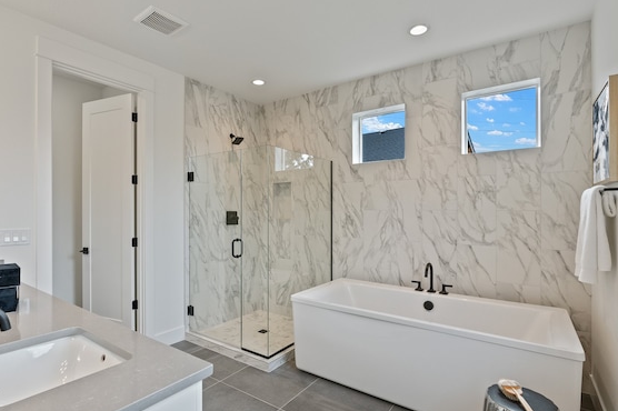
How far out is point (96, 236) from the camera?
3304mm

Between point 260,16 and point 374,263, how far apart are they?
8.28 feet

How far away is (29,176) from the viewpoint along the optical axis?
92.9 inches

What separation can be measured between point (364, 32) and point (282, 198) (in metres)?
1.76

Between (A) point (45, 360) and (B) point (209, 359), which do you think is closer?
(A) point (45, 360)

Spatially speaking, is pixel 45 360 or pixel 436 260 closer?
pixel 45 360

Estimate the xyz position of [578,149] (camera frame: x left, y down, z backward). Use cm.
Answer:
(-207, -43, -257)

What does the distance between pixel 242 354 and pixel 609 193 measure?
301cm

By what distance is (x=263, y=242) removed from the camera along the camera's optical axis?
3.37 m

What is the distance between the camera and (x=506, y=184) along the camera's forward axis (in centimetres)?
282

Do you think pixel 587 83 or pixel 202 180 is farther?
pixel 202 180

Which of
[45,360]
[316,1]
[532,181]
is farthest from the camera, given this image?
[532,181]

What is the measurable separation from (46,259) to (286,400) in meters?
2.15

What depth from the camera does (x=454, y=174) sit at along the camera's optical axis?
3.04m

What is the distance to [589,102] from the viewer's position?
2.56m

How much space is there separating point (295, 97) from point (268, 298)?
2.51 metres

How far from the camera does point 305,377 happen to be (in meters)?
2.70

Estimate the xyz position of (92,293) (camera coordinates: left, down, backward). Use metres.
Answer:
(2.29, 0.94, -3.29)

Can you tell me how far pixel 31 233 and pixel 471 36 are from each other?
382 cm

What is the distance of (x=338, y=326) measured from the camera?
2.58 meters

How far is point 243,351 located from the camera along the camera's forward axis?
10.1 feet

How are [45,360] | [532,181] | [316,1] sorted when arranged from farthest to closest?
[532,181]
[316,1]
[45,360]

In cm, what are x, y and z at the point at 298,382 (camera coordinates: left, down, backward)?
(9, 146, -261)
